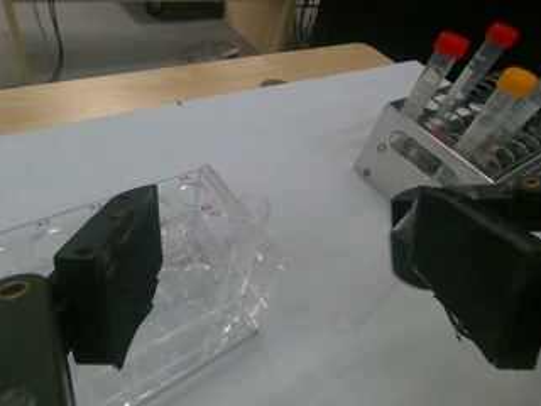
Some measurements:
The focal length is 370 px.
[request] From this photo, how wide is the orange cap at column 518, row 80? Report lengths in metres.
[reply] about 0.021 metres
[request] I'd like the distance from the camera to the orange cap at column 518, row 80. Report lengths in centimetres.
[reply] about 24.7 centimetres
